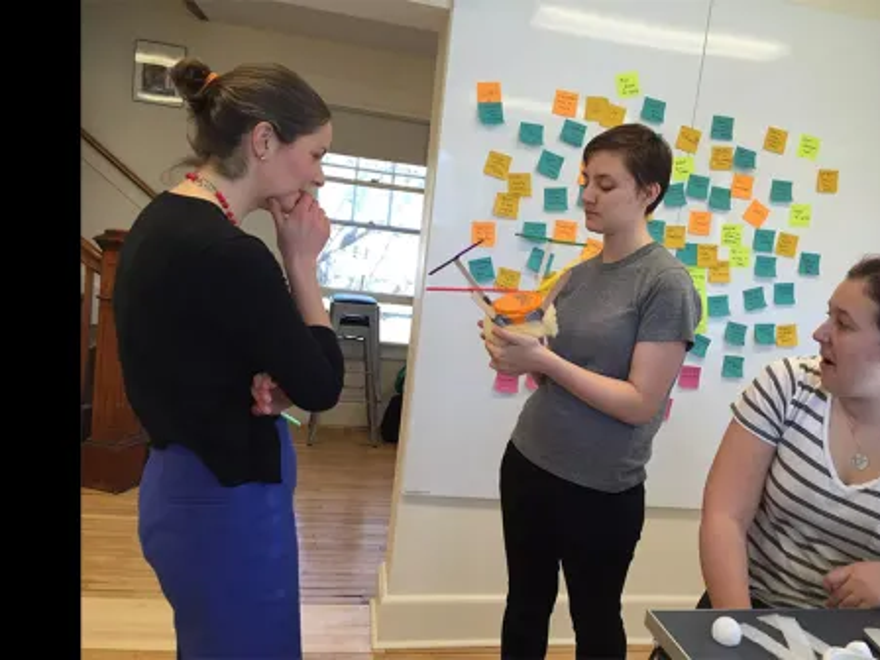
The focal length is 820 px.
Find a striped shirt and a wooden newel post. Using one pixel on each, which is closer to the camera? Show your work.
Striped shirt: at (829, 505), depth: about 145.4 cm
Wooden newel post: at (109, 395), depth: about 355.8 cm
Depths: 145.4 < 355.8
Closer to the camera: striped shirt
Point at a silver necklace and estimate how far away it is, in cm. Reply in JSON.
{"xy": [851, 423], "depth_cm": 148.6}
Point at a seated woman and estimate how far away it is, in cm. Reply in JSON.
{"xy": [845, 456], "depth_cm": 146.9}
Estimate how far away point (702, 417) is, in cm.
294.0
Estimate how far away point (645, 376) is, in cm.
169.1
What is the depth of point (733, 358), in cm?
296.3
